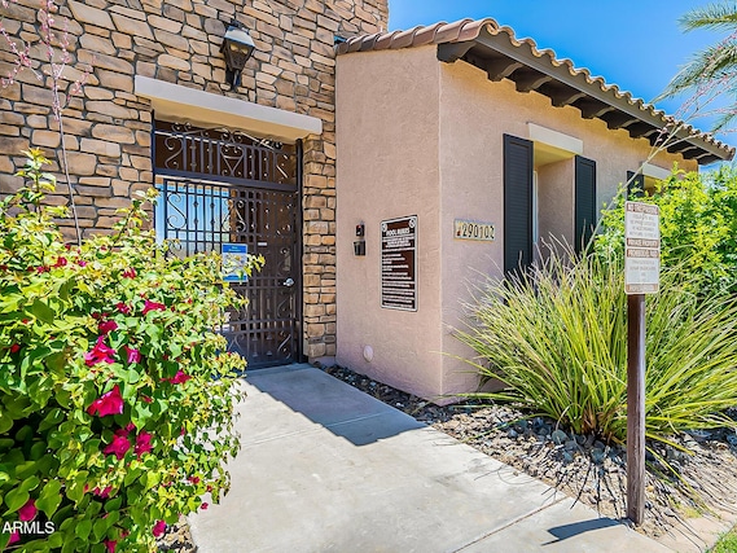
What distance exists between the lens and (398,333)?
5.17 m

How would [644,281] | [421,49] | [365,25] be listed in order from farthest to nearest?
[365,25] → [421,49] → [644,281]

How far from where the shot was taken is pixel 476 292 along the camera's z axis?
15.9 ft

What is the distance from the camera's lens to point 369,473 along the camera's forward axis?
10.4ft

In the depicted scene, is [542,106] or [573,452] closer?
[573,452]

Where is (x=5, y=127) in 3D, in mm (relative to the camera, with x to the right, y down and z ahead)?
(-3762, -1547, 4399)

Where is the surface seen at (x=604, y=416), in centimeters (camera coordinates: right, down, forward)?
(193, 115, 339)

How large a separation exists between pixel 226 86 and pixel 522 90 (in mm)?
3844

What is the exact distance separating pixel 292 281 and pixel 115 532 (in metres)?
4.77

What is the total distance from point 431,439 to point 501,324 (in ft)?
4.25

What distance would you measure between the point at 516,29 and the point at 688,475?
4.39m

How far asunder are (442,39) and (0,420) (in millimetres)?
4655

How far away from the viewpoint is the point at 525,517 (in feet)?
8.60

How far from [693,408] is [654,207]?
5.67 feet

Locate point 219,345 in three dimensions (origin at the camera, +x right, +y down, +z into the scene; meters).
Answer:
(-0.72, 0.33, 2.04)

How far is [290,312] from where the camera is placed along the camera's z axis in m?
6.32

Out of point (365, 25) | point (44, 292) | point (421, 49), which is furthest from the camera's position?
point (365, 25)

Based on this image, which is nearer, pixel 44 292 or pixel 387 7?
pixel 44 292

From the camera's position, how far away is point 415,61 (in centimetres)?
489

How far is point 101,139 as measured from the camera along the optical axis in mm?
4860

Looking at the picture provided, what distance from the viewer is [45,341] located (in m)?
1.34

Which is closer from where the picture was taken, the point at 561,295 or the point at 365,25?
the point at 561,295

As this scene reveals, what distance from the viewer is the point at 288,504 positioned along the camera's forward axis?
110 inches
